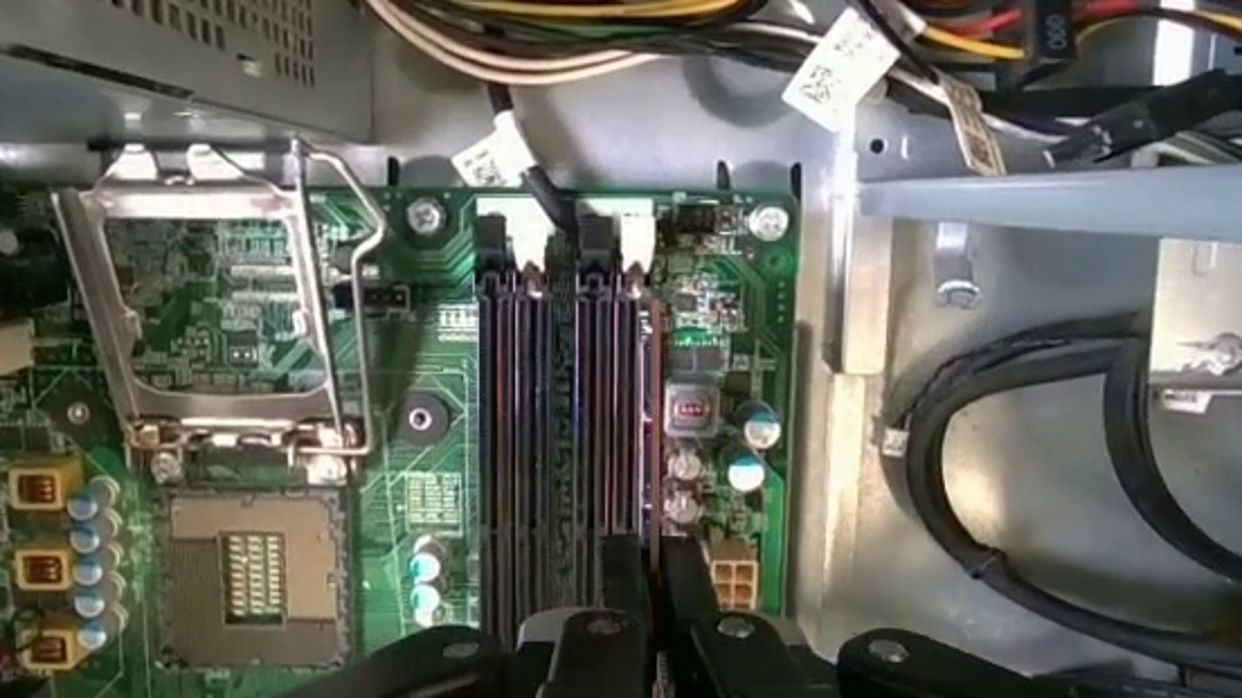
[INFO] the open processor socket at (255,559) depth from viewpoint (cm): 20
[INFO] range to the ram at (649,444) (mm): 188
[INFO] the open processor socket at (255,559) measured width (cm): 4
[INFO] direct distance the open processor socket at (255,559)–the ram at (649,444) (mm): 91
